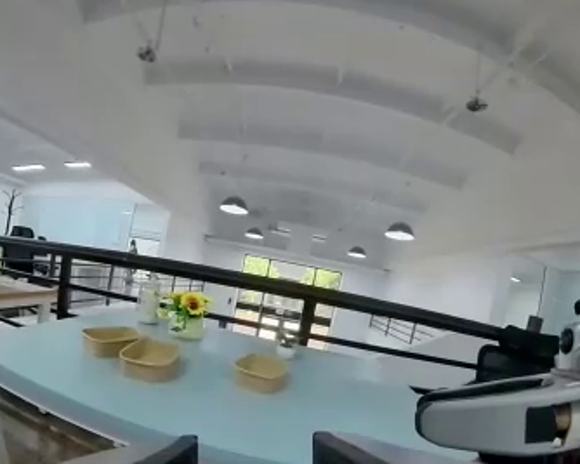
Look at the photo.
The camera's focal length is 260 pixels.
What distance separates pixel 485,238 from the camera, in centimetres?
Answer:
Close to 416 centimetres.
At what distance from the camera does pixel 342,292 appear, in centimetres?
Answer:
Roughly 123 centimetres from the viewpoint.
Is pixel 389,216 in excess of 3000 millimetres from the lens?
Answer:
yes
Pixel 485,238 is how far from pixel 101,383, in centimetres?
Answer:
Best guess: 531 centimetres.
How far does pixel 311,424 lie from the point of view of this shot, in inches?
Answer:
16 inches, roughly.
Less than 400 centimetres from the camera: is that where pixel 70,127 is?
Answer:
yes
